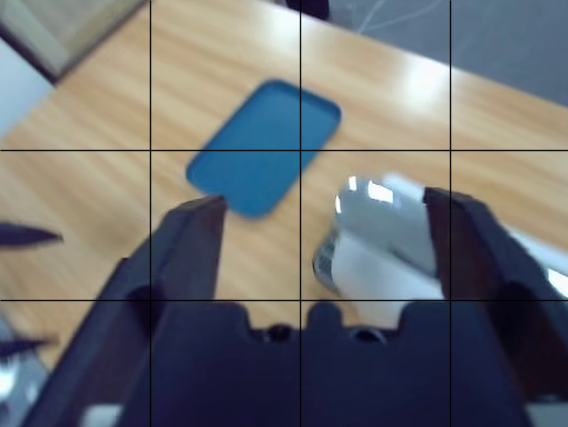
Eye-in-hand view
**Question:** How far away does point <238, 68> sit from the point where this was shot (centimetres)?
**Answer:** 68.9 cm.

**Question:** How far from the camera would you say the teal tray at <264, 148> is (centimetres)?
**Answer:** 59.2 cm.

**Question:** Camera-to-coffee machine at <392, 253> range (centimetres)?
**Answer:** 24.5 cm.

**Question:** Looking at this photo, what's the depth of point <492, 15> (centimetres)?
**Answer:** 157.2 cm.

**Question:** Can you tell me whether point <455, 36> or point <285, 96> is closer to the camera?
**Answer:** Point <285, 96>.

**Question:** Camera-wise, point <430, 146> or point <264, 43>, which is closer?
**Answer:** Point <430, 146>.

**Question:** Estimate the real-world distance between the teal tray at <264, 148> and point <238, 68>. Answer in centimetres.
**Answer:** 19.7 cm.

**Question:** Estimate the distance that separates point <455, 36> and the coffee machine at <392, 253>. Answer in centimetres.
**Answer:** 170.9 cm.

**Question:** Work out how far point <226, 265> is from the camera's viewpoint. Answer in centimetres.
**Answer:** 52.1 cm.

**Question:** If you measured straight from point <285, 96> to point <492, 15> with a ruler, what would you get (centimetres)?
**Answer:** 150.6 cm.

